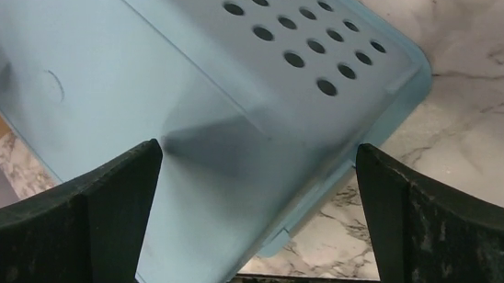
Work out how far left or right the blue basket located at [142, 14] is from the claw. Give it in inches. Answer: left: 1.6
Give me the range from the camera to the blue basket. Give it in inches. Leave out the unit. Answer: 5.1
